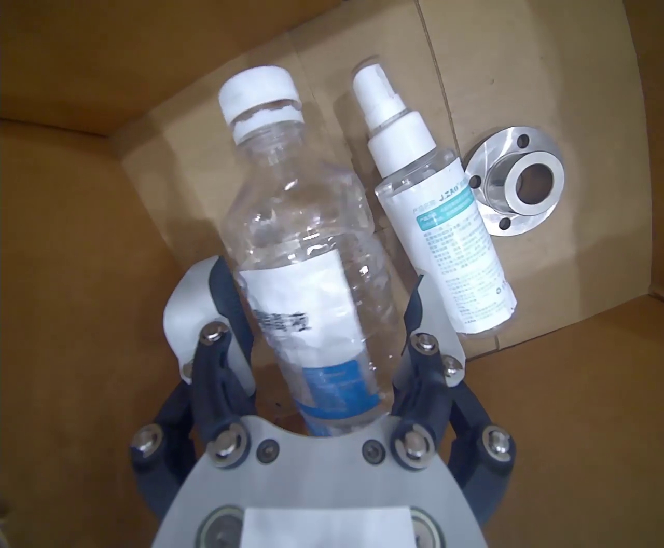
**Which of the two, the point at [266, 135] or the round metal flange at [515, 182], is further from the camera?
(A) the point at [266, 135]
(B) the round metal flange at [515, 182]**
(B)

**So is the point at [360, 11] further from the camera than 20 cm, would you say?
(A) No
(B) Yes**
(A)

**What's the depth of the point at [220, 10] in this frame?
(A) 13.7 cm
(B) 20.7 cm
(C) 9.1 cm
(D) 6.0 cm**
(C)

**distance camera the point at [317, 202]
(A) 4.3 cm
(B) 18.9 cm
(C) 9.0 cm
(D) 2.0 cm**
(C)

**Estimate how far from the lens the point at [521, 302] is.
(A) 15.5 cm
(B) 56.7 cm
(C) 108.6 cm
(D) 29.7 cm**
(A)

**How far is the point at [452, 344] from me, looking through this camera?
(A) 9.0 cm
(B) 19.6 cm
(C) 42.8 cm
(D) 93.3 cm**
(A)

